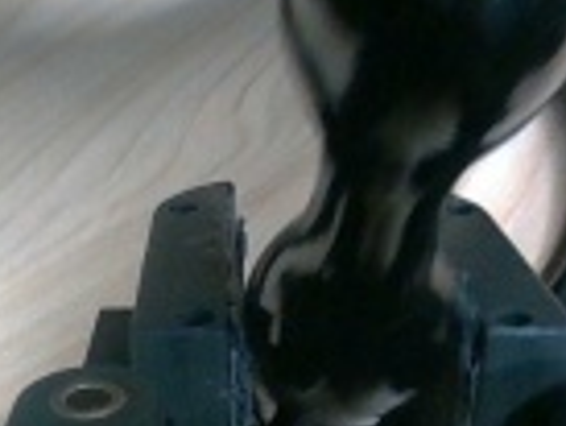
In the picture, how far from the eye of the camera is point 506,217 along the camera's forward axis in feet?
0.623

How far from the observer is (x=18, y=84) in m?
0.208

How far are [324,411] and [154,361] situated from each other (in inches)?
0.67

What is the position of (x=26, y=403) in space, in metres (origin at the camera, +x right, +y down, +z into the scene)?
(-0.022, 0.016, 0.074)

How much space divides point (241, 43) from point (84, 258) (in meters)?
0.079

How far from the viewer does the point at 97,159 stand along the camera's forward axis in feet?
0.634

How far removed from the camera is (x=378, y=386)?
0.083 meters

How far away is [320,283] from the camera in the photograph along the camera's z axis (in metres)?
0.080

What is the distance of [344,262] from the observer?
0.077m

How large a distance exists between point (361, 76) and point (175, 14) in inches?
6.89

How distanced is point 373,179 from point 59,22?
17.4 centimetres

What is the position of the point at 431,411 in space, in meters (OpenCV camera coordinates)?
(0.014, 0.019, 0.085)

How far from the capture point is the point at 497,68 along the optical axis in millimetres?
62

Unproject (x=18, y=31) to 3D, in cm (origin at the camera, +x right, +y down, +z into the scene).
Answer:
(-6.5, -4.4, 22.2)

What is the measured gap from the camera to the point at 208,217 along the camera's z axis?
10.2 centimetres

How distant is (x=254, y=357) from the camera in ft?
0.283

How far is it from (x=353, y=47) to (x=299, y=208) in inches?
4.85
